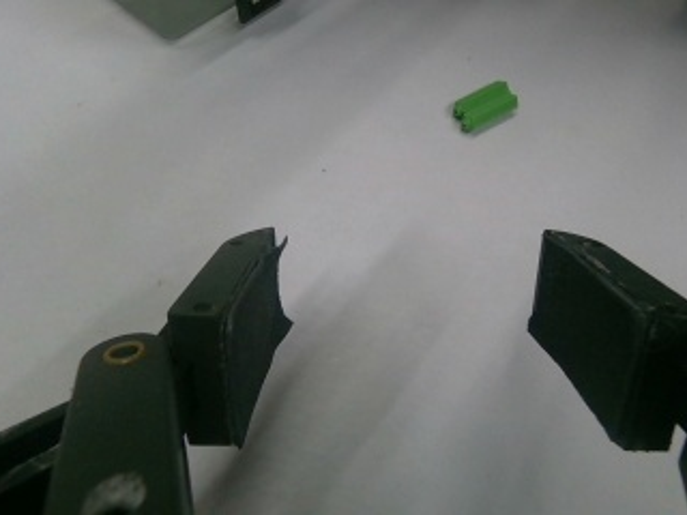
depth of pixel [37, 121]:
142 mm
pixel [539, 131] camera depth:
169 mm
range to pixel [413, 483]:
114 mm
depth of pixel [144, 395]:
58 mm
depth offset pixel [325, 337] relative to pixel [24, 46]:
-28 mm
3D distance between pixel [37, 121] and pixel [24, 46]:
32 mm
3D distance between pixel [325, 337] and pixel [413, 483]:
42 mm
